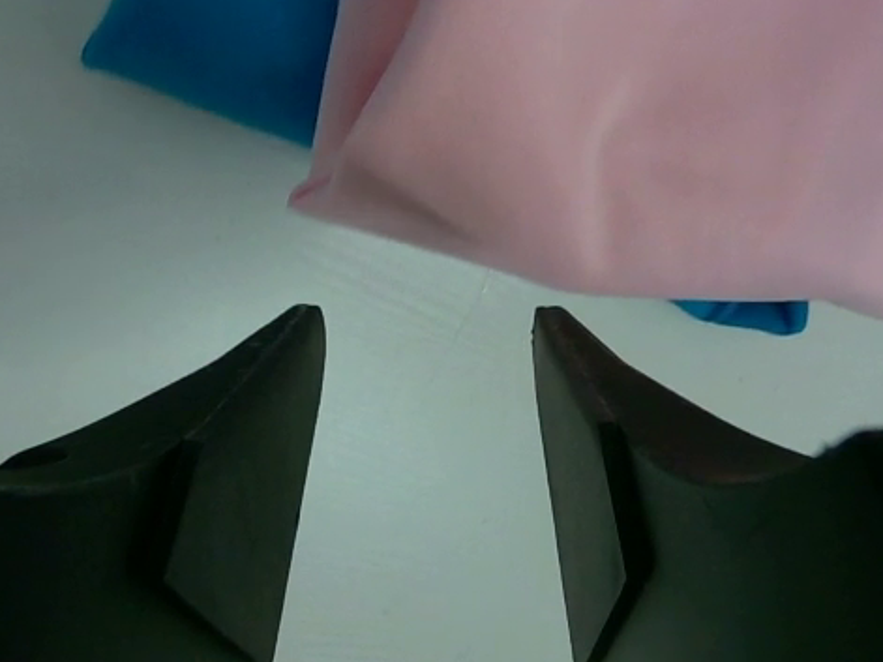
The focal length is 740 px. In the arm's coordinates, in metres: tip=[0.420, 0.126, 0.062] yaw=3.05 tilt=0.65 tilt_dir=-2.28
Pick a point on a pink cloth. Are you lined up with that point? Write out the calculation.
Pink cloth: at (681, 38)
Spot straight below the gripper: (345, 228)
Offset right in the image ≈ 0.065 m
Offset up in the image ≈ 0.052 m
Image right, in the arm's axes = (cos(yaw), sin(yaw)) = (cos(3.05), sin(3.05)) = (-0.996, 0.091)
Image up, in the arm's axes = (-sin(yaw), cos(yaw)) = (-0.091, -0.996)
Move = offset right × image right + offset up × image up = 0.065 × (-0.996, 0.091) + 0.052 × (-0.091, -0.996) = (-0.069, -0.046) m
New position = tip + move = (0.420, 0.126) + (-0.069, -0.046) = (0.351, 0.080) m
Length of the move = √((-0.069)² + (-0.046)²) = 0.083 m
Lined up (within 0.02 m)? 0.083 ≥ 0.02, so no
